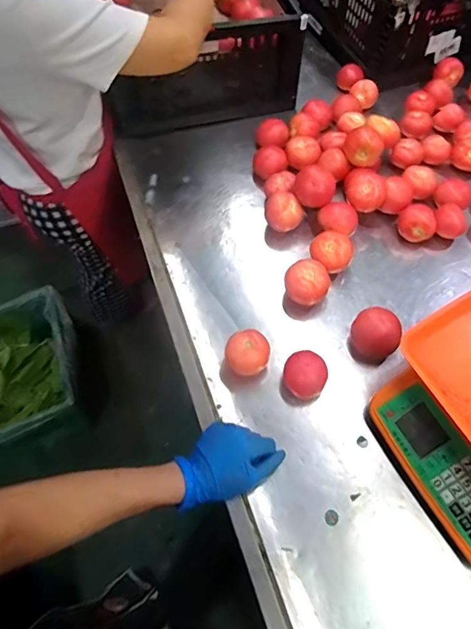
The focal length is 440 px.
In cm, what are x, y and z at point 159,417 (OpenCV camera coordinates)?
(-22.6, 30.2, 146.3)

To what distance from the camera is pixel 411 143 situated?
812 millimetres

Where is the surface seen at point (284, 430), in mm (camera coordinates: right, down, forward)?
(72, 153, 635)

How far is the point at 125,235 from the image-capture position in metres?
1.04

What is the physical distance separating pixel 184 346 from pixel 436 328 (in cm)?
35.6

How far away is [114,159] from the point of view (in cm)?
83.4

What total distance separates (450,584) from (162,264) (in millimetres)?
575

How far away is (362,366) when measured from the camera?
67.1 cm

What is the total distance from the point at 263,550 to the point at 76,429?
1006mm

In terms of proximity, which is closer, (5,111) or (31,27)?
(31,27)

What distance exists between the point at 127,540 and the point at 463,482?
1.05m

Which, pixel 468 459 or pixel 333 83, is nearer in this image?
pixel 468 459

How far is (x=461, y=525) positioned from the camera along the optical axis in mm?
539

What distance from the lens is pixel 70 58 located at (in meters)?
0.68

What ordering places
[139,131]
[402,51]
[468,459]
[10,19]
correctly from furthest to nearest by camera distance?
1. [402,51]
2. [139,131]
3. [10,19]
4. [468,459]

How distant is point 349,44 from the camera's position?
961 millimetres

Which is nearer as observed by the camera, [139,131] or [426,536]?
[426,536]

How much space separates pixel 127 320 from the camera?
1502 millimetres

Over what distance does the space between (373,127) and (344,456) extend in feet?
1.86

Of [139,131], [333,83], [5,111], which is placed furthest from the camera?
[333,83]

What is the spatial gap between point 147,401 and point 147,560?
1.340 feet

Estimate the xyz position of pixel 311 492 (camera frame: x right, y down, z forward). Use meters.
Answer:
(0.101, 0.220, 0.599)

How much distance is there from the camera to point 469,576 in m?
0.55
